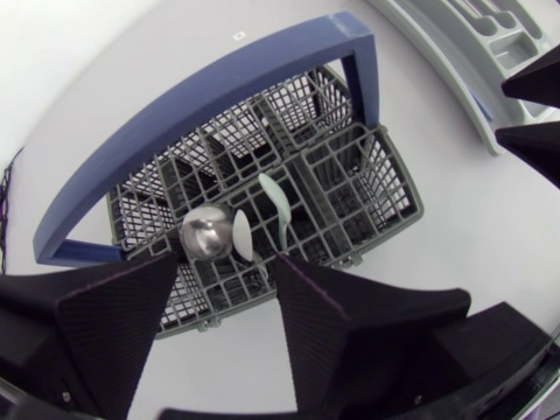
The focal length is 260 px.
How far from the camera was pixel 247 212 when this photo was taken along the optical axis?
6.64 inches

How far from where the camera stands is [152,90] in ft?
1.198

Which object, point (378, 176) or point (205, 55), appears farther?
point (205, 55)

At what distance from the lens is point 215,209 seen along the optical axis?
15.4 centimetres

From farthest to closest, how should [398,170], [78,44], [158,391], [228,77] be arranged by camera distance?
[78,44]
[158,391]
[398,170]
[228,77]

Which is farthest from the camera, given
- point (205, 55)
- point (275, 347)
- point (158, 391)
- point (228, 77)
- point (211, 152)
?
point (205, 55)

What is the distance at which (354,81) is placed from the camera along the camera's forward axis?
0.358 feet

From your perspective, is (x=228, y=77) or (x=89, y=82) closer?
(x=228, y=77)

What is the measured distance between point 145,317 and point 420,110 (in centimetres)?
32.0

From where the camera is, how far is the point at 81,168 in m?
0.085

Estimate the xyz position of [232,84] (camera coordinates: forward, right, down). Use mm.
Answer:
(74, -14, -39)

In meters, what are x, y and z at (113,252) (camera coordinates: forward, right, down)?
(0.178, -0.129, 0.036)

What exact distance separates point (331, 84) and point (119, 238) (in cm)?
20.8

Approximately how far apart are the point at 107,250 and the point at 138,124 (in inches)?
5.52

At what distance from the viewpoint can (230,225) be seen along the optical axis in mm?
151

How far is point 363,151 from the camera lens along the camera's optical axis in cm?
15.6

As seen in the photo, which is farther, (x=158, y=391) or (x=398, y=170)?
(x=158, y=391)

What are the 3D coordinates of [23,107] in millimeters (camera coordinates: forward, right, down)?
(408, -665, -261)

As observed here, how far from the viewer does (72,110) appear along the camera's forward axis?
0.431m

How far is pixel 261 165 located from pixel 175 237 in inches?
3.18

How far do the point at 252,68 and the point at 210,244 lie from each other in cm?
10.1

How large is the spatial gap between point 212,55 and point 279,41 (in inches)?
13.32

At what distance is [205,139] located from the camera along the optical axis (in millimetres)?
186
